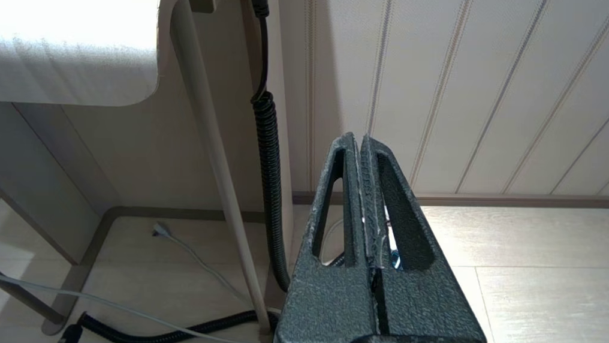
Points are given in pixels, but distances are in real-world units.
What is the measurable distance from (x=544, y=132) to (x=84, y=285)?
1148 mm

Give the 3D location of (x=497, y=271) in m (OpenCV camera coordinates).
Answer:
(0.482, 0.248, 0.938)

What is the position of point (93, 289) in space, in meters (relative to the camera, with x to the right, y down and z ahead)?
(-0.507, 0.282, 0.955)

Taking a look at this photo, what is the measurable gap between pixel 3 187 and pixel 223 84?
0.484 m

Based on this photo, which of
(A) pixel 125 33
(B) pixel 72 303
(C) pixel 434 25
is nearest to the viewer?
(A) pixel 125 33

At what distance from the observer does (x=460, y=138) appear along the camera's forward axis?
890 mm

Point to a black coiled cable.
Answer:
(268, 144)

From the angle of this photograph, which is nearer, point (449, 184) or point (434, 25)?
point (434, 25)

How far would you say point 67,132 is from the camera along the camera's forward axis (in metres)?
0.867

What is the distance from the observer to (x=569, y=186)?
3.289ft

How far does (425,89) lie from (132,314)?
2.723 ft

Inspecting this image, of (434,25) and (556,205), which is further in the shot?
(556,205)

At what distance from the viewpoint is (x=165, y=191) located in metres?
1.052

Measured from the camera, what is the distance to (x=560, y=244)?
38.92 inches

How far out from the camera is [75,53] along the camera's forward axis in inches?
9.03

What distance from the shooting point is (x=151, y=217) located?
1077 millimetres

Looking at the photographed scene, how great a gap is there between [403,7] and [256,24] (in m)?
0.343

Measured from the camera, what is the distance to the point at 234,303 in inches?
36.97
